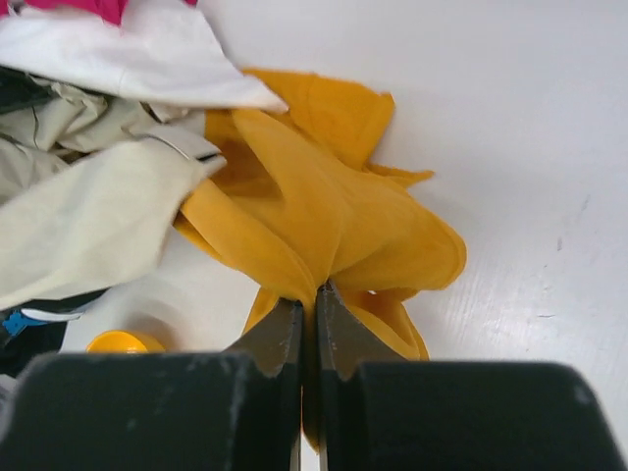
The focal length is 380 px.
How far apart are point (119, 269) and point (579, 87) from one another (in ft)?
1.483

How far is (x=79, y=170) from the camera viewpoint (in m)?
0.291

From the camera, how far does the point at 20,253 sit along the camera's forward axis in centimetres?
29.3

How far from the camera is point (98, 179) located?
27.7 cm

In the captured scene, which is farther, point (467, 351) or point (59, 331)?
point (59, 331)

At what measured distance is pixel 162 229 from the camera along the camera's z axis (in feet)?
0.926

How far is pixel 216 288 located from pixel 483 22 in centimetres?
41.3

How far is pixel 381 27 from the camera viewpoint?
42.1cm

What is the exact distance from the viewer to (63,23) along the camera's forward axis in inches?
15.06

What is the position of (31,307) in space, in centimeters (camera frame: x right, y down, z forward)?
(-29.6, 7.6, 40.1)

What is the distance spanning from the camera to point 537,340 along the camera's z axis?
349 millimetres

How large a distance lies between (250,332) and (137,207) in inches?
8.67

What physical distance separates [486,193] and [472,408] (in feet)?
1.304

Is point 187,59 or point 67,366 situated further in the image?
point 187,59

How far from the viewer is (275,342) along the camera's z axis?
8.5 cm

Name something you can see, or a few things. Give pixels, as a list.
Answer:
- cloth [324, 197]

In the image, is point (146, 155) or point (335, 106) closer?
point (146, 155)

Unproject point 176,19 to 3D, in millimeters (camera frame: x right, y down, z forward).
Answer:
(-150, -241, 423)
